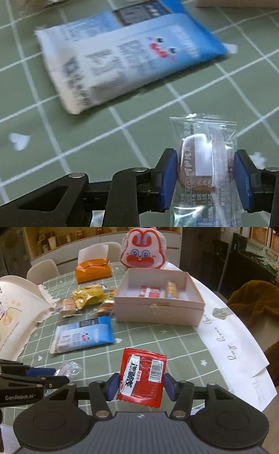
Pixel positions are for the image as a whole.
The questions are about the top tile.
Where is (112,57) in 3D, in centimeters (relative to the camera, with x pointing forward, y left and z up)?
(21.7, 2.1, 4.2)

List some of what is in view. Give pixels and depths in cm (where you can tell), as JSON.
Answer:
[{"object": "blue pouch", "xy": [129, 51], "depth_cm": 22.2}, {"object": "clear-wrapped cake", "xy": [200, 160]}]

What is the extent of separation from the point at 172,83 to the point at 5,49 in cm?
15.3

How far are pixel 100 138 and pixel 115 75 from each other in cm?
4.7

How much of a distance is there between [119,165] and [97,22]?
0.397 feet

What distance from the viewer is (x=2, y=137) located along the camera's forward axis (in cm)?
19.8

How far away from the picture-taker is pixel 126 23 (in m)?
0.237

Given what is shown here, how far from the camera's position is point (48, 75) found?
22.6 centimetres

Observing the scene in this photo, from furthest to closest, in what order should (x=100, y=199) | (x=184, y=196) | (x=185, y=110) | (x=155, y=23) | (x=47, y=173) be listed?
1. (x=155, y=23)
2. (x=185, y=110)
3. (x=47, y=173)
4. (x=184, y=196)
5. (x=100, y=199)

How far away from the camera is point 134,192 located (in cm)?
8.7

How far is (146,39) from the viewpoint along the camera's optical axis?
0.754 feet

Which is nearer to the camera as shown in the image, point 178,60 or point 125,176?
point 125,176

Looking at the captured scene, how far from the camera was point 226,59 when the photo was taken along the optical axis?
0.243 m

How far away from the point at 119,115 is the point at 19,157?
0.081m

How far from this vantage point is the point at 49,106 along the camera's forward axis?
21.2 centimetres

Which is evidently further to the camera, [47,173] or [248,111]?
[248,111]

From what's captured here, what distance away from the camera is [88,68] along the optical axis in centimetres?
21.1

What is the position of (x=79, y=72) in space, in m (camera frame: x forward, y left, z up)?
(0.210, 0.045, 0.029)
